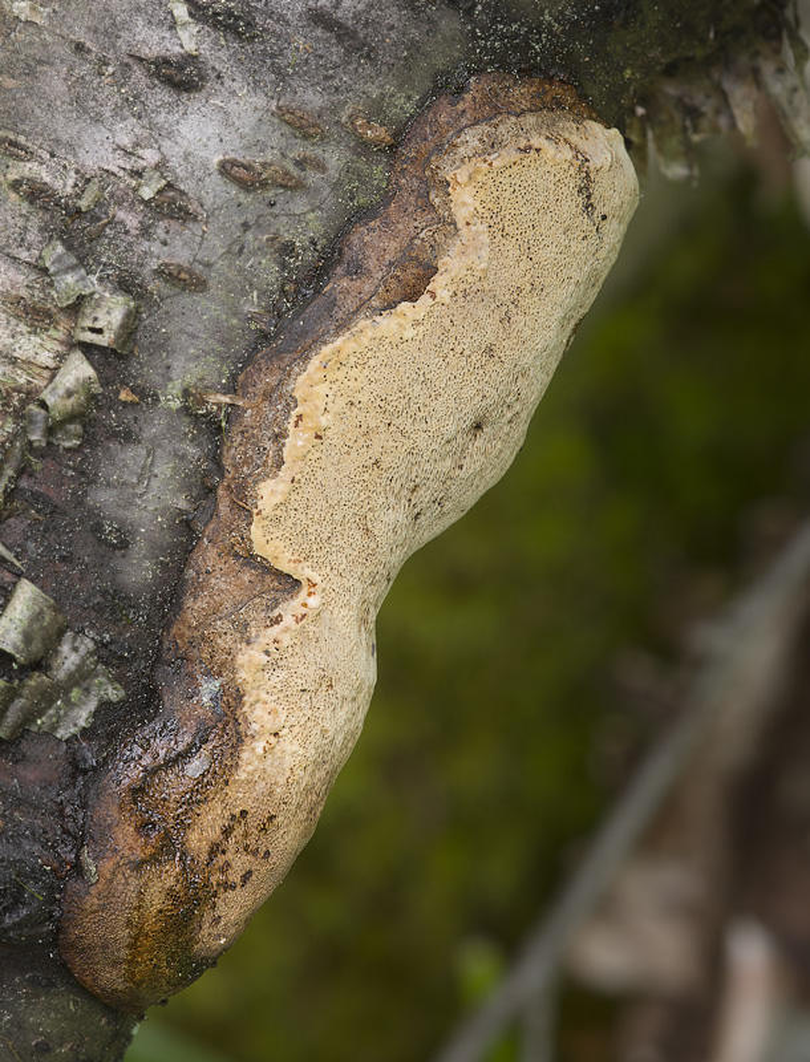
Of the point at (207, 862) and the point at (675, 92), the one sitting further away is the point at (675, 92).
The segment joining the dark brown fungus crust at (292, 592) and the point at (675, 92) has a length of eight centimetres.
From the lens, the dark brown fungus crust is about sixteen centimetres away.
